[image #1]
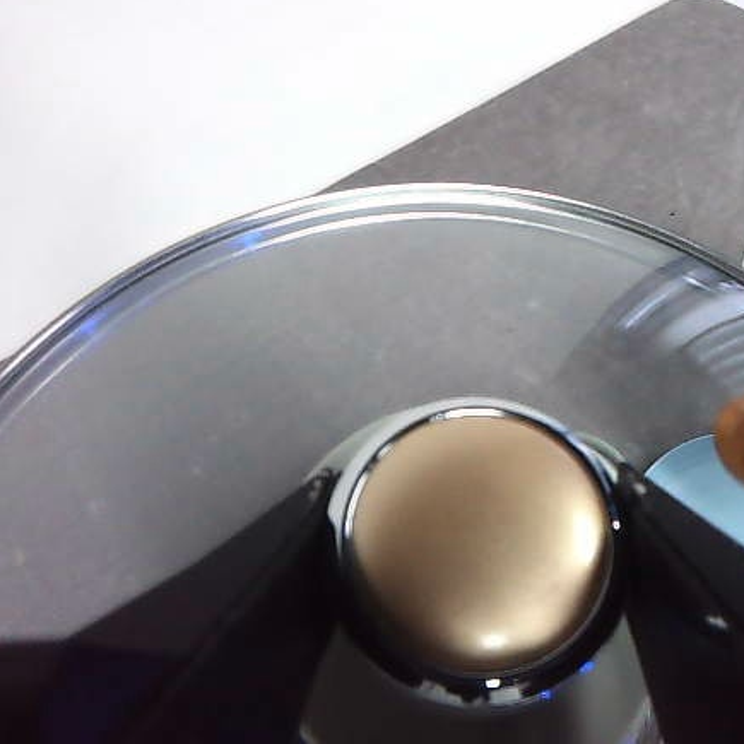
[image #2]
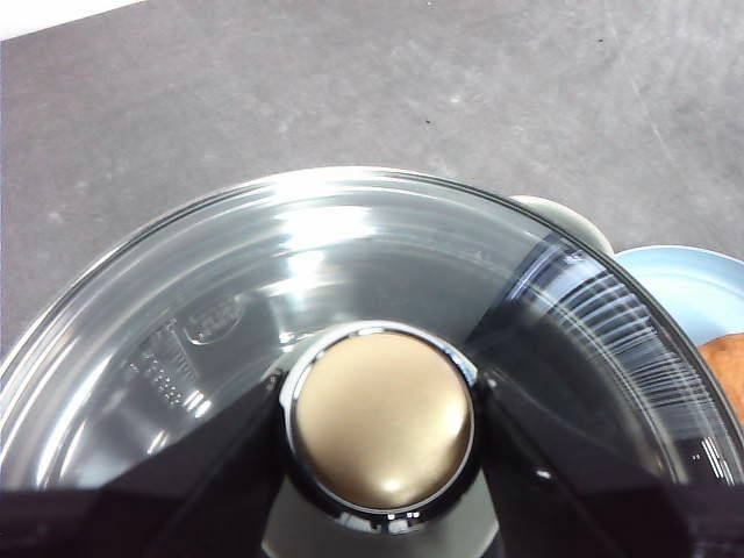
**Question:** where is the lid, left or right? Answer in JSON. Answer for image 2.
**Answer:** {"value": "left"}

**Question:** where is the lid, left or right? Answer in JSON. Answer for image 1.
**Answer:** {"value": "right"}

